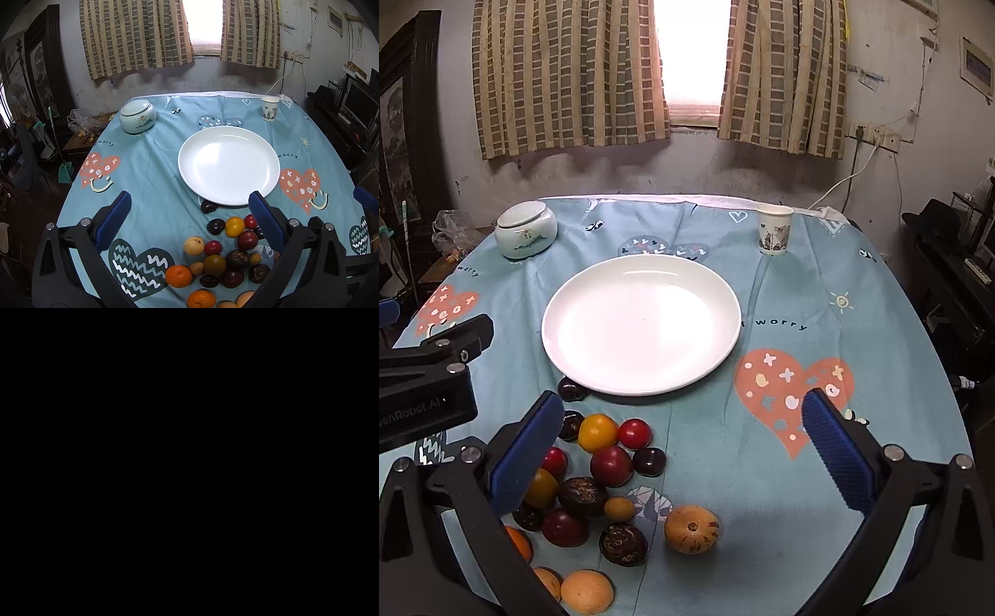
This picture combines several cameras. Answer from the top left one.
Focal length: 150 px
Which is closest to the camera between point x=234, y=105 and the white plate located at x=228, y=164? The white plate located at x=228, y=164 is closest.
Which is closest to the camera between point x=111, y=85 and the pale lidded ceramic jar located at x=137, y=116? The pale lidded ceramic jar located at x=137, y=116 is closest.
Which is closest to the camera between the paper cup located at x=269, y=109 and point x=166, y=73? The paper cup located at x=269, y=109 is closest.
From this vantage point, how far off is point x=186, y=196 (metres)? Around 0.308 m.
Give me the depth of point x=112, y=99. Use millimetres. About 1168 mm.
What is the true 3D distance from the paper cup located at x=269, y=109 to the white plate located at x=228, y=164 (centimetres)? Looks like 28.6 cm.
